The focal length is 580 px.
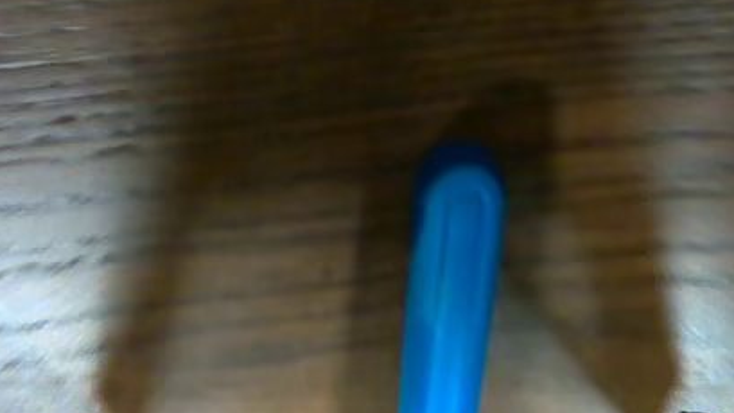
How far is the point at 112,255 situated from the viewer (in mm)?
81

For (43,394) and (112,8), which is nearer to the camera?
(112,8)

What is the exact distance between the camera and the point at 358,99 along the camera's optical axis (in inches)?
2.75

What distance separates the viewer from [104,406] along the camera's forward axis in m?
0.096

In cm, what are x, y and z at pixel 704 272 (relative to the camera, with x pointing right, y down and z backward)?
(4.8, 0.9, -7.9)

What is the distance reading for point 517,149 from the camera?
72 mm

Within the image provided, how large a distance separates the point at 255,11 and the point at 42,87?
0.027 metres

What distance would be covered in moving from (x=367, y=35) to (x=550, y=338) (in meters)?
0.052

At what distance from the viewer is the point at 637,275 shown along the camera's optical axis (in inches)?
3.15

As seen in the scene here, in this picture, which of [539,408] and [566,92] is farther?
[539,408]

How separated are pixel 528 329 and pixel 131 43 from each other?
0.213ft

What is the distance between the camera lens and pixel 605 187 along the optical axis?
2.91 inches

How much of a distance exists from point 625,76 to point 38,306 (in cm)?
8.6

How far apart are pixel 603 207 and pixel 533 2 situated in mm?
28

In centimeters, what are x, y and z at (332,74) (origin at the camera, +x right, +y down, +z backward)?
(-0.4, -1.5, -6.9)

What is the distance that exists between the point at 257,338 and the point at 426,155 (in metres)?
0.039

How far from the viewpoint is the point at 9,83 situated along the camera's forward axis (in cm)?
7.1

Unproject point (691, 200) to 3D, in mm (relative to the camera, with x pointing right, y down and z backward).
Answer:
(43, -1, -74)

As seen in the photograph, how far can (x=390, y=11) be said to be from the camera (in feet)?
0.214

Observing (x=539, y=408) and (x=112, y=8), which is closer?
(x=112, y=8)

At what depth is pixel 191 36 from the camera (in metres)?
0.067
